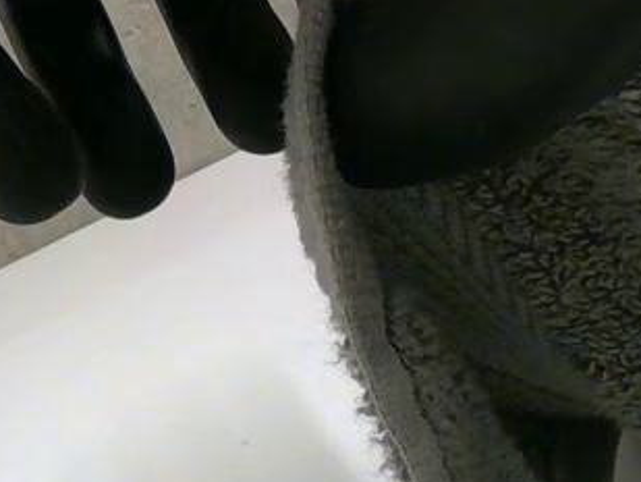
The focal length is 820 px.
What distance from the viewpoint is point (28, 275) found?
58.2 centimetres

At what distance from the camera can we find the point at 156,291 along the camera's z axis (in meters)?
0.46

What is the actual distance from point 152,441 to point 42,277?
0.28 m

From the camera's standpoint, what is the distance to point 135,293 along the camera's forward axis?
46.8cm

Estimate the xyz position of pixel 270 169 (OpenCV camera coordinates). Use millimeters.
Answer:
(-37, -52, 588)

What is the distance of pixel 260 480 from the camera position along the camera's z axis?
0.28m

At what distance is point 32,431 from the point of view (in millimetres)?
368

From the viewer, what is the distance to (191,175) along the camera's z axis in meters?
0.66

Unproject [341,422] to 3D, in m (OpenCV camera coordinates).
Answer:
(0.007, 0.064, 0.293)

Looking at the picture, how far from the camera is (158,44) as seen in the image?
2.048 ft

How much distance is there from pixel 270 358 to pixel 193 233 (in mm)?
194

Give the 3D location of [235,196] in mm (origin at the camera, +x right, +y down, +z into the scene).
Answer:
(-59, -31, 562)

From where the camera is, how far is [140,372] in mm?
379

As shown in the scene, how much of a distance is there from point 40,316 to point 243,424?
0.767ft

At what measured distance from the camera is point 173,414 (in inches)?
13.26
